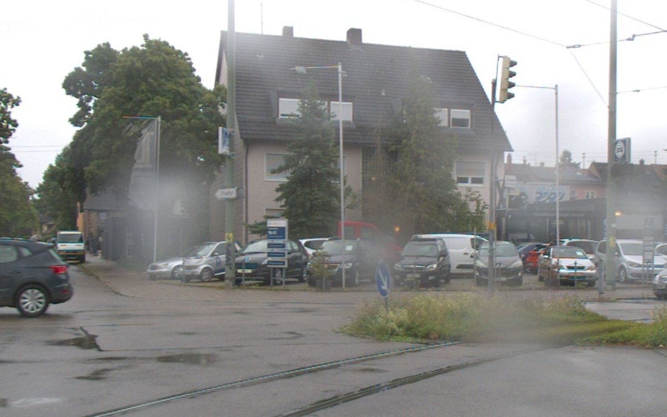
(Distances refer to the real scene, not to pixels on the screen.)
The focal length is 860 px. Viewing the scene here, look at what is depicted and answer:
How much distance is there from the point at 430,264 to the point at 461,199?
18.0 m

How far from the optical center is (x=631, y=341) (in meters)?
12.9

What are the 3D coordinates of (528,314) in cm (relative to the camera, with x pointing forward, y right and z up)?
(1573, 360, -187)

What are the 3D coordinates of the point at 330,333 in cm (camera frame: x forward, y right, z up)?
(1429, -5, -199)

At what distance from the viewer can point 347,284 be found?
29.6 meters

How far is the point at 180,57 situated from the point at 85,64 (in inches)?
297

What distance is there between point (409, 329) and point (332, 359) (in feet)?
10.0

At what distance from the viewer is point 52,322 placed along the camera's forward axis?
17.3 metres

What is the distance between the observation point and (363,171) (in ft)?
161

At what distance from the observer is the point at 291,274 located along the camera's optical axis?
31546mm

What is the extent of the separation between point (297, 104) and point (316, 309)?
29775 millimetres

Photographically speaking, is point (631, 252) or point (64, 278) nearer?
point (64, 278)

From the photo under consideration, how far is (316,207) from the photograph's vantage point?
4224 centimetres

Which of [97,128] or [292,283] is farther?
[97,128]

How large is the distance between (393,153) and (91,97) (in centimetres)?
1697

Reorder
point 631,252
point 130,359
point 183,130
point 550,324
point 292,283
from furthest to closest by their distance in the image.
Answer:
point 183,130 → point 631,252 → point 292,283 → point 550,324 → point 130,359

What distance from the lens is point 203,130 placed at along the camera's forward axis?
42.4 m

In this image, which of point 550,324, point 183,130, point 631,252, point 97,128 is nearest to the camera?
point 550,324

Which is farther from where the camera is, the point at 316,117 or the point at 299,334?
the point at 316,117

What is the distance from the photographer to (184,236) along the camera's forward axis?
215 ft

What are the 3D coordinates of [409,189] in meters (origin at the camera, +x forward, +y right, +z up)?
(46.47, 4.13, 0.96)

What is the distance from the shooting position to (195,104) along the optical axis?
43585mm

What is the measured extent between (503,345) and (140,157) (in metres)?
29.6
